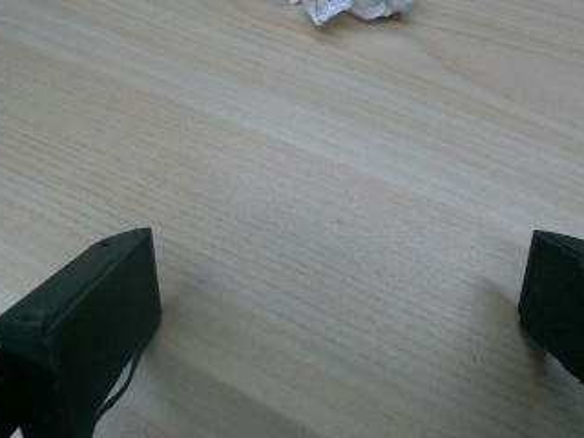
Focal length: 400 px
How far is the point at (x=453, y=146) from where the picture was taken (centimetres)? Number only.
12.2
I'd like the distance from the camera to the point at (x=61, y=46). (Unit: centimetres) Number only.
14.8
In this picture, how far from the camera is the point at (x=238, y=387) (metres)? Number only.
0.092
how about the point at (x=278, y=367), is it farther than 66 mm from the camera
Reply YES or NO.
YES
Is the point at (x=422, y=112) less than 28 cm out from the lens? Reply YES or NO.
YES
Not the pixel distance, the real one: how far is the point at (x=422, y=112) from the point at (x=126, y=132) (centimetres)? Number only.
9.6
